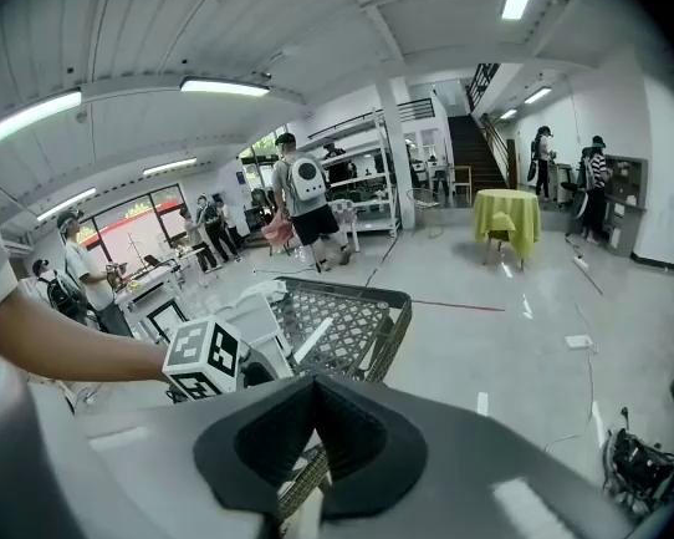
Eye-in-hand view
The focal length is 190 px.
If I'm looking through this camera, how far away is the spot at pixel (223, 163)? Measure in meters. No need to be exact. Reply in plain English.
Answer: The range from the camera to the spot at pixel (223, 163) is 4.36 meters.
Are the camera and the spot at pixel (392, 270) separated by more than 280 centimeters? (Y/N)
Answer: N
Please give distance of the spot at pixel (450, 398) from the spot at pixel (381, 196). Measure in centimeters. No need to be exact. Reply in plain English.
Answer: The vector from the spot at pixel (450, 398) to the spot at pixel (381, 196) has a length of 278 centimeters.
